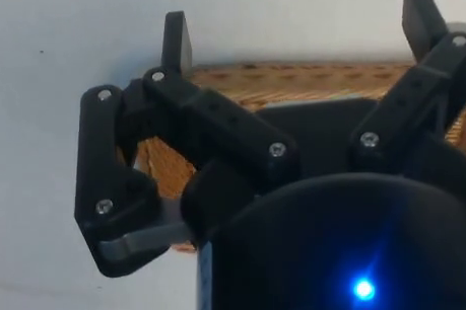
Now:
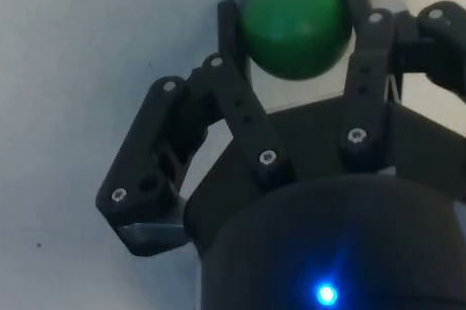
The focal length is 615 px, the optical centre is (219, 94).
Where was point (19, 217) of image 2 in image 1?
[31, 21]
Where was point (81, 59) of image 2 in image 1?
out of view
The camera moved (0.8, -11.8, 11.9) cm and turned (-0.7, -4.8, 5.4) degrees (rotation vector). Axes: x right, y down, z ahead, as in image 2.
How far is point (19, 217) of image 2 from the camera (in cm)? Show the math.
Same point in image 1: (31, 21)
Lens distortion: small
Without the rotation = (31, 21) rotated by (0.7, 4.8, -5.4) degrees = (80, 30)
Shift in y = 30 - 217 = -187 px
Pixels from centre = 30 - 94 = -64 px
Depth = (focal length · move down - pixels from centre · move ahead) / shift = (615 · (-11.8) - (-64) · 11.9) / (-187) = (-7257 - (-761.6)) / (-187) = -6495.4 / (-187) = 34.7 cm
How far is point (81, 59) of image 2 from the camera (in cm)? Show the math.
Same point in image 1: out of view, so can't triangulate
Depth by eye ≈ 27.7 cm
